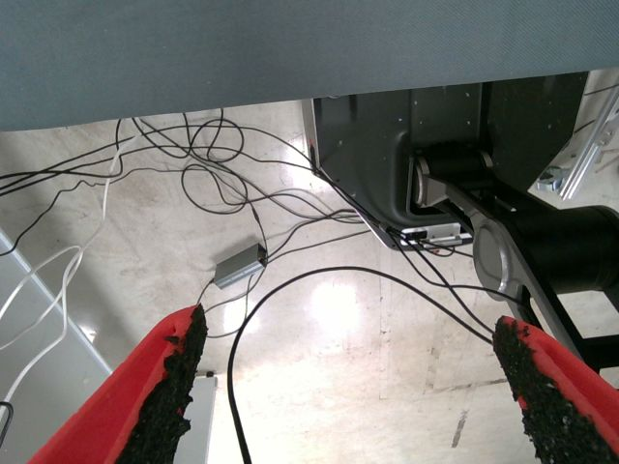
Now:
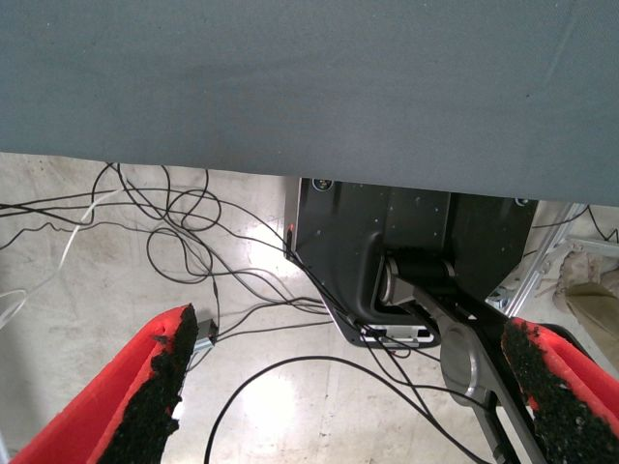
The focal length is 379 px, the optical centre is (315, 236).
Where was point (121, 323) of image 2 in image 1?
[179, 258]
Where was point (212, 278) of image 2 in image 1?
[250, 205]
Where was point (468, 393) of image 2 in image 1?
[501, 289]
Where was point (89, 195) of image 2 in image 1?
[114, 145]
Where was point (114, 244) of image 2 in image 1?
[152, 187]
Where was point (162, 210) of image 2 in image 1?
[186, 147]
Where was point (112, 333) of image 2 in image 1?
[174, 268]
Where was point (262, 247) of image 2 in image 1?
[289, 168]
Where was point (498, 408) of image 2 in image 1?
[531, 299]
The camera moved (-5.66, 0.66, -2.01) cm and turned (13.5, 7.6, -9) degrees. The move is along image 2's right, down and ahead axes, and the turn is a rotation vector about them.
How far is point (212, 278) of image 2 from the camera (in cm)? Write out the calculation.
In image 1: (250, 205)
Lens distortion: small
With the camera's turn undone = (250, 205) rotated by (-13.5, -7.6, 9) degrees = (195, 281)
Parallax in x = 195 - 212 = -17 px
Pixels from centre = 195 - 315 = -120 px
Depth = (focal length × move right - pixels from centre × move ahead) / parallax = (379 × (-5.66) - (-120) × (-2.01)) / (-17) = (-2145.14 - 241.2) / (-17) = -2386.34 / (-17) = 140.4 cm
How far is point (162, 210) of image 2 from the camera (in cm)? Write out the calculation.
In image 1: (186, 147)
Lens distortion: small
With the camera's turn undone = (186, 147) rotated by (-13.5, -7.6, 9) degrees = (142, 212)
Parallax in x = 142 - 162 = -20 px
Pixels from centre = 142 - 315 = -173 px
Depth = (focal length × move right - pixels from centre × move ahead) / parallax = (379 × (-5.66) - (-173) × (-2.01)) / (-20) = (-2145.14 - 347.73) / (-20) = -2492.87 / (-20) = 124.6 cm
